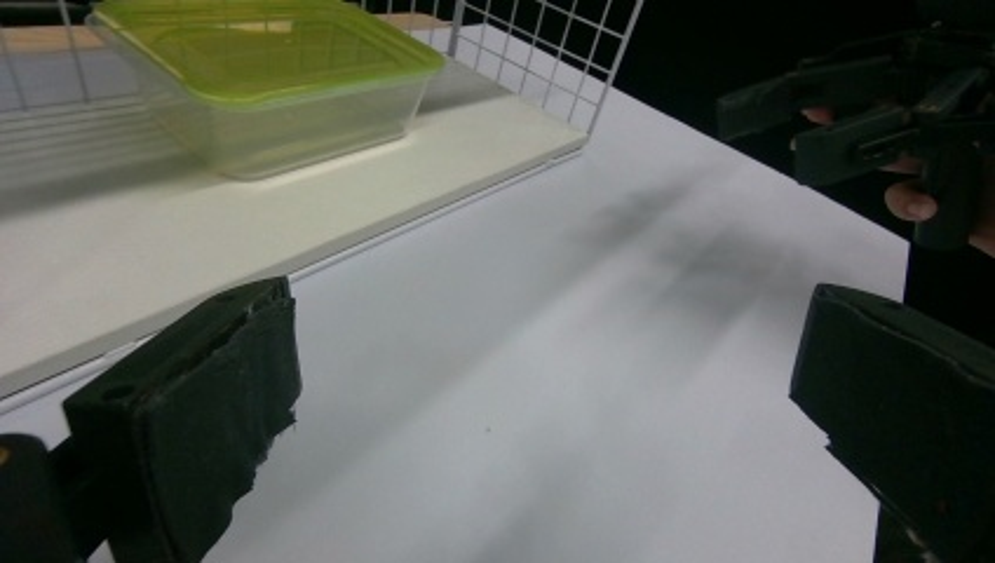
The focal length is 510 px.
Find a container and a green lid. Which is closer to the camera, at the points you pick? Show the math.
Container: pixel (285, 80), depth ≈ 22.8 cm
Green lid: pixel (249, 52), depth ≈ 29.6 cm
Depths: 22.8 < 29.6
Closer: container
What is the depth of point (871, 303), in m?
0.08
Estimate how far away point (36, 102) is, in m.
0.25
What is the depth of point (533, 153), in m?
0.36
